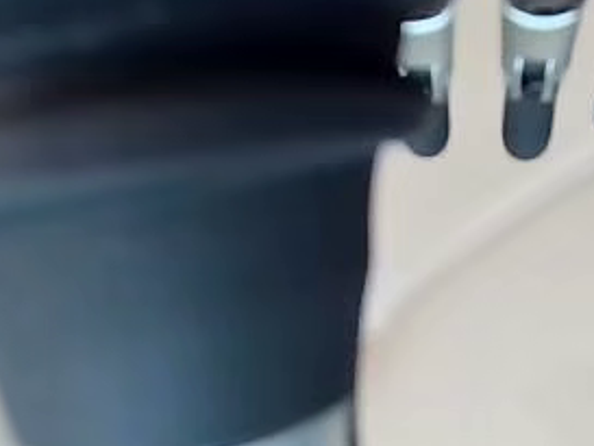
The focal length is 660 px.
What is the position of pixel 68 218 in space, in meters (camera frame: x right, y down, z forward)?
(-0.016, 0.000, 0.052)

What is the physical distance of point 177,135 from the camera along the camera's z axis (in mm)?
49

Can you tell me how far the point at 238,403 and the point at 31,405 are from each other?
0.018 m

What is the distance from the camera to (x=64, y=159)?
1.96 inches

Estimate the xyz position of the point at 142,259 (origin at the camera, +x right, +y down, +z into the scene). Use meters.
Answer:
(-0.011, 0.003, 0.053)

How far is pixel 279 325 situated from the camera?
0.188ft

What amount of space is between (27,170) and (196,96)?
0.013 meters

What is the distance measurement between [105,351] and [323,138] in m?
0.025

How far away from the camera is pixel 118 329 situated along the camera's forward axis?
56 mm

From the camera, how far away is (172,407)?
0.058 meters

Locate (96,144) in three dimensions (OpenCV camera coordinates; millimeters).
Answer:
(-13, -5, 49)

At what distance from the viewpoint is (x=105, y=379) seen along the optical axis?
5.8 cm

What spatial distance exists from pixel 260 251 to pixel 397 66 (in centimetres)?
2.0

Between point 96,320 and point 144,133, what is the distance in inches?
0.66

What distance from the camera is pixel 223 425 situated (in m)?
0.058

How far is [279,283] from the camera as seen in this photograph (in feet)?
0.184

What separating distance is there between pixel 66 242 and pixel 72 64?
0.013 m

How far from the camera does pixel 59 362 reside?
5.8cm
